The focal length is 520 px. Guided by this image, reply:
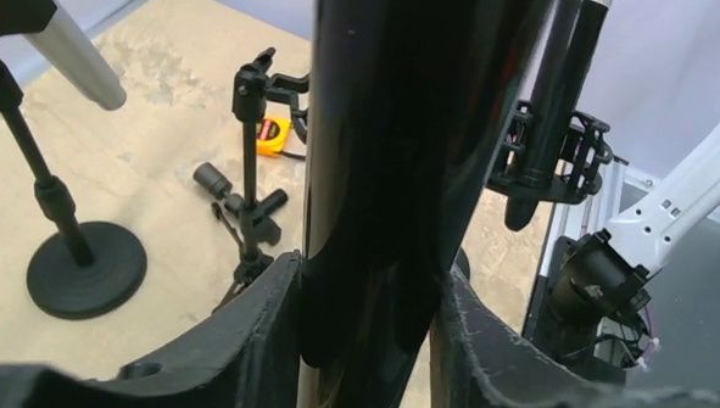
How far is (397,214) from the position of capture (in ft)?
0.29

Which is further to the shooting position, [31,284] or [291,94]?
[31,284]

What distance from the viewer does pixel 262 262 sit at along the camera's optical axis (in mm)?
534

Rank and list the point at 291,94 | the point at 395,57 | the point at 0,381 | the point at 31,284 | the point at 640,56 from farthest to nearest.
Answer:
the point at 640,56
the point at 31,284
the point at 291,94
the point at 395,57
the point at 0,381

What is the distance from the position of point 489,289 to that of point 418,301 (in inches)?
21.58

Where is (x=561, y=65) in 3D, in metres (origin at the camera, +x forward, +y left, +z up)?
(0.338, -0.135, 0.093)

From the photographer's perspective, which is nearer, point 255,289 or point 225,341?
point 225,341

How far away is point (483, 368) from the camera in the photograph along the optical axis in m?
0.07

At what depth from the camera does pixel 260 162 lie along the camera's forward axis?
2.260 feet

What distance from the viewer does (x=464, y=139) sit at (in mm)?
79

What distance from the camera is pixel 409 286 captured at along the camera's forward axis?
0.339 ft

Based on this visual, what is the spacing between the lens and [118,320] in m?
0.55

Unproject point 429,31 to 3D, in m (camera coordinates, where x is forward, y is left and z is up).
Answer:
(0.066, -0.009, 0.022)

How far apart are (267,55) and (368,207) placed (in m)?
0.28

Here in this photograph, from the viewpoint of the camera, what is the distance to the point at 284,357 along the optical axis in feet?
0.35

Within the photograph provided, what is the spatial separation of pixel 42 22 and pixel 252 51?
479mm

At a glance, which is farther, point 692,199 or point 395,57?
point 692,199

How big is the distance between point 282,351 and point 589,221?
2.282 feet

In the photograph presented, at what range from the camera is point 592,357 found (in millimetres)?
586

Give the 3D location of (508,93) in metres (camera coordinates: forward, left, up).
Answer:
(0.077, -0.023, 0.017)

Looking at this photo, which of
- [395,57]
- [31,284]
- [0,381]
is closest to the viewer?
[0,381]

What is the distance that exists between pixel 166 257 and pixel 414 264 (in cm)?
54.5

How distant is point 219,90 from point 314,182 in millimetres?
706
